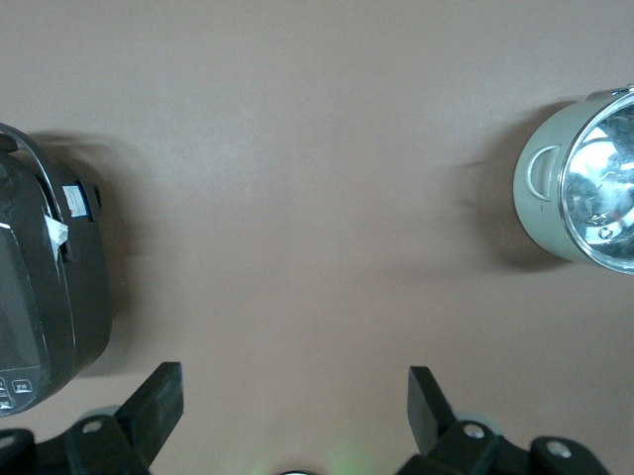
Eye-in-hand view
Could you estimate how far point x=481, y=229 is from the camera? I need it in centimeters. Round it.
63 cm
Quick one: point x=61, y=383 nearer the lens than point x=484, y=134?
yes
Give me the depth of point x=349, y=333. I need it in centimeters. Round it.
66 cm
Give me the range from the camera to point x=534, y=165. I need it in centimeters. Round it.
53 cm
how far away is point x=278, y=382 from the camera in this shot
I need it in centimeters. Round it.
68 cm
